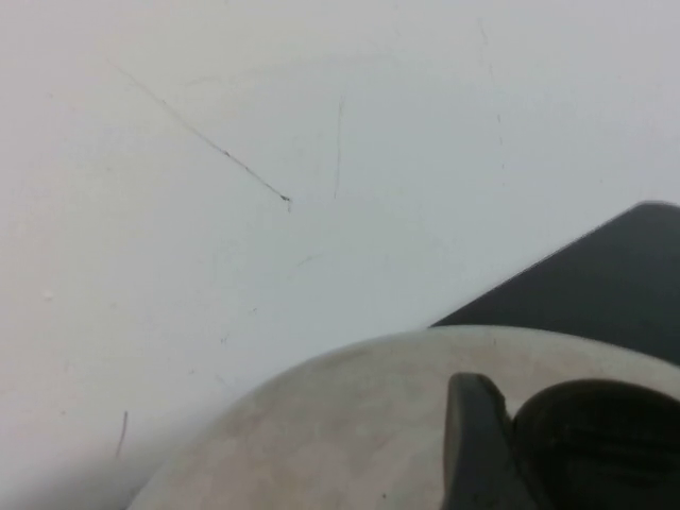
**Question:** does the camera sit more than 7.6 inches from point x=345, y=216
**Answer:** yep

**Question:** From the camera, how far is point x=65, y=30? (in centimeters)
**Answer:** approx. 25.9 centimeters

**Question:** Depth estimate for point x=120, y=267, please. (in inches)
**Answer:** approx. 12.2 inches

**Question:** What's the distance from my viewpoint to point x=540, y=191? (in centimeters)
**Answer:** approx. 55.6 centimeters

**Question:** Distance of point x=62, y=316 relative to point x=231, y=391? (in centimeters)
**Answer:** approx. 12.0 centimeters

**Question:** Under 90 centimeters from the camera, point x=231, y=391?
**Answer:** yep

